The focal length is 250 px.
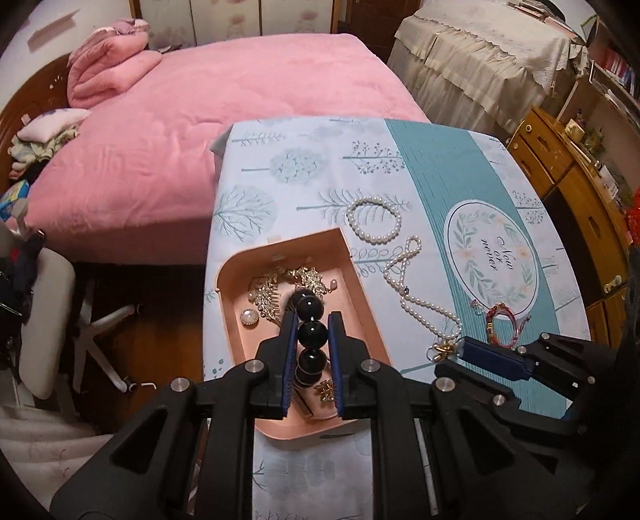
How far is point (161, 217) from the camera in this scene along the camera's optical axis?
52.1cm

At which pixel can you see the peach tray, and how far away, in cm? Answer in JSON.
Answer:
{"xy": [355, 301], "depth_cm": 24.5}

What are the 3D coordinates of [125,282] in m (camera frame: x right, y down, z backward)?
(-0.878, 0.144, -0.889)

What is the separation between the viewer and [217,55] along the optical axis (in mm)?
1054

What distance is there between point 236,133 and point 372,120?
0.267 metres

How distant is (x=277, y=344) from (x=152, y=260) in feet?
2.480

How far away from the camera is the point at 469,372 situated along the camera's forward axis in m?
0.109

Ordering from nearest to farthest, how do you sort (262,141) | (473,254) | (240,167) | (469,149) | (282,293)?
1. (282,293)
2. (473,254)
3. (240,167)
4. (262,141)
5. (469,149)

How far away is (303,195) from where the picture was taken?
32.8 cm

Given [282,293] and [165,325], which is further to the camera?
[165,325]

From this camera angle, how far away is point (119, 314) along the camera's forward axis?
30.07 inches

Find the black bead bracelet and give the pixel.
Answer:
(310, 334)

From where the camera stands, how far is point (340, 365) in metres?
0.080

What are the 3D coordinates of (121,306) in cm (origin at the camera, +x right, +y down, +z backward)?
(-86.8, 24.6, -83.8)

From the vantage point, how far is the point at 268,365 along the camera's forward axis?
0.267 ft

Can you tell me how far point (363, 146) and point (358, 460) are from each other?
0.446 m

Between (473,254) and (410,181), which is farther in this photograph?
(410,181)

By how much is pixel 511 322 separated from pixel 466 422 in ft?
0.987

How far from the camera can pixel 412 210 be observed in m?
0.324
